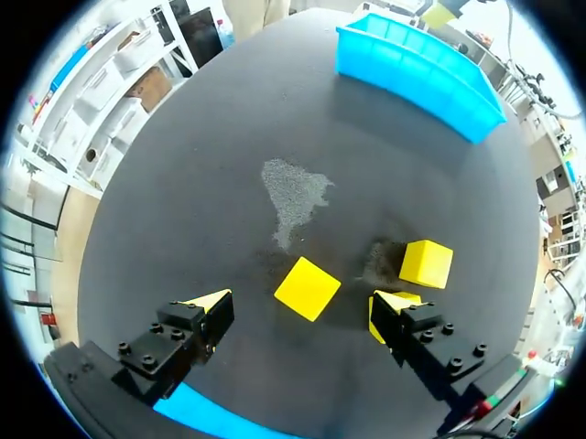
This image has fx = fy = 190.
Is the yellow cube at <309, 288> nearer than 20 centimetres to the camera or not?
Yep.
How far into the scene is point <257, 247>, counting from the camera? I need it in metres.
0.146
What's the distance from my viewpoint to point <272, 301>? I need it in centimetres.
13.7
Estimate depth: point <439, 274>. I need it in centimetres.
10.9
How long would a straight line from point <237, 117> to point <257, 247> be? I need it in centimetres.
14.0
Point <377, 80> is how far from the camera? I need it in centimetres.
17.3
